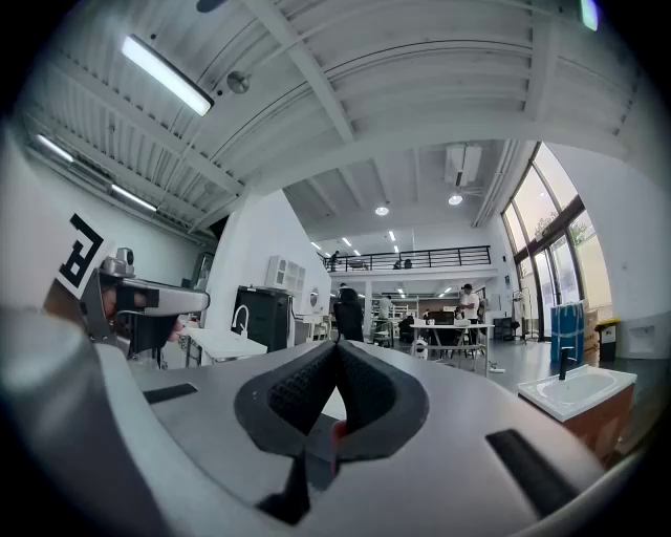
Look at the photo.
Operator: how far away is the spot at (348, 338) from the camera in this shot
Answer in m. Just the number.
Robot: 1.62
Operator: Depth to the spot at (414, 223), please. Answer in m. Just the number.
Robot: 6.81
Operator: In terms of distance to the camera, which is greater: the spot at (195, 281) or the spot at (358, 243)?
Robot: spot at (358, 243)
Operator: I'd like the distance from the camera to the spot at (374, 162). Answer in m. Just the number.
Robot: 5.29
Operator: Between the spot at (414, 223) and the spot at (348, 338), how far is it in m? Just the number.
Robot: 6.79
Operator: Which has the larger distance to the camera, the spot at (369, 278) or the spot at (221, 326)?
Robot: spot at (369, 278)
Operator: dist the spot at (374, 162) to the spot at (195, 281) in m? Just the number.
Robot: 6.63
